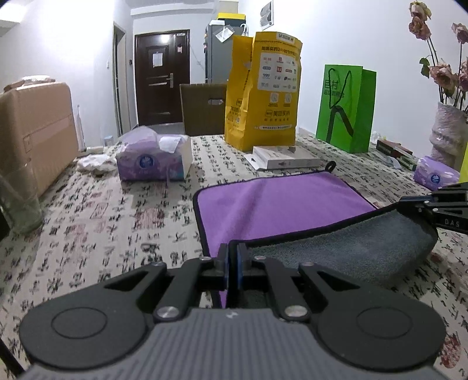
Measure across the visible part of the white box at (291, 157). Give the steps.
Physical span: about 15.6 cm
Edge pixels: (251, 157), (319, 157)
Span in pixels = 319 - 251 = 68 px
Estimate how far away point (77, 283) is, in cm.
17.9
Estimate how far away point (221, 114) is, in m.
1.167
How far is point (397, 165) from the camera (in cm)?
49.4
